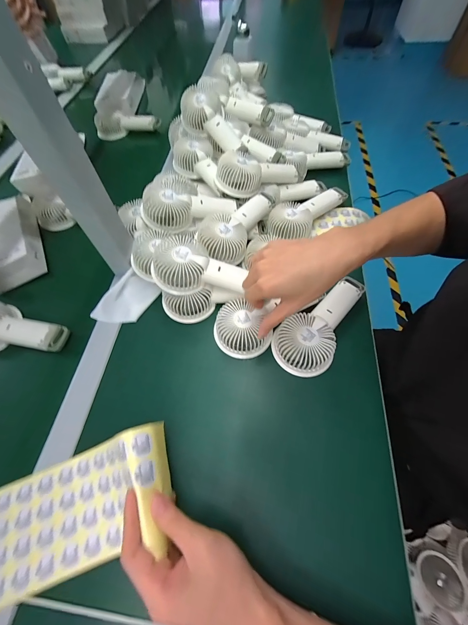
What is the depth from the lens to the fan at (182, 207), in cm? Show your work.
Opposite edges: (149, 184), (231, 214)
Real size across the line of sight ≈ 15.8 cm
Size in pixels = √((231 - 149)² + (214 - 184)²) = 87 px
Focal length ≈ 250 px
Depth = focal length · real size / size in pixels = 250 · 15.8 / 87 = 45.4 cm
